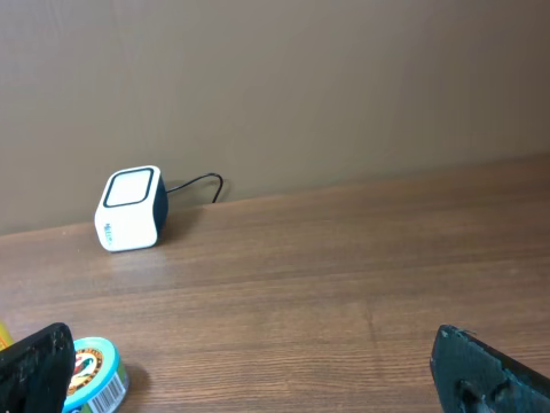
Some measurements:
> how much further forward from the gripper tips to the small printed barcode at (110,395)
132 millimetres.
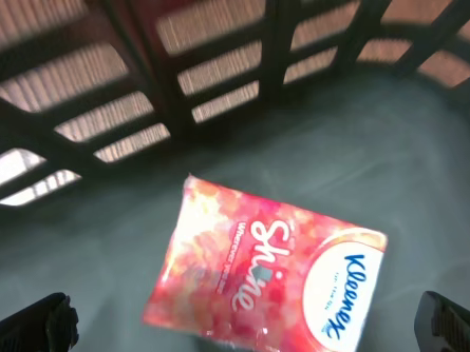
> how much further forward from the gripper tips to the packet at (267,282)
16 millimetres.
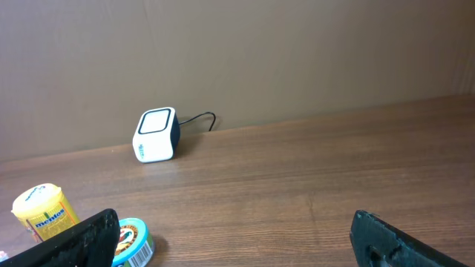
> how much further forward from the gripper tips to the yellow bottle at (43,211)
170 millimetres.
